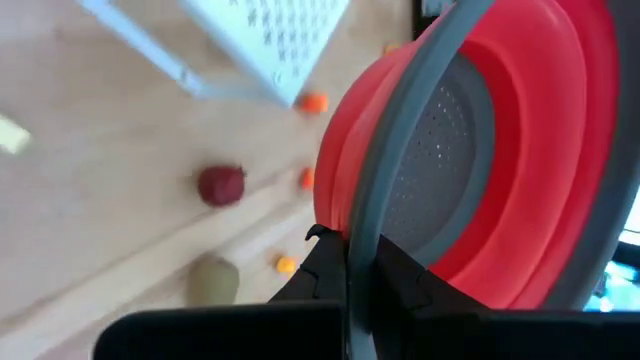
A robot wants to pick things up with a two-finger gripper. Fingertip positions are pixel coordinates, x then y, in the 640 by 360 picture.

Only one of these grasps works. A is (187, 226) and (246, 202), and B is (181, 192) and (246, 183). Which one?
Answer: B

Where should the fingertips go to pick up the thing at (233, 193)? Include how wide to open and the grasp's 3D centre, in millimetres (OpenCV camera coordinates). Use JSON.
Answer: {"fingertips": [[203, 213], [230, 153]], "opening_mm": 70, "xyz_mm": [-114, 0, 349]}

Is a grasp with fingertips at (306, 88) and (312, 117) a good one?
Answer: Yes

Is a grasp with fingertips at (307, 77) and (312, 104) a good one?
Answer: No

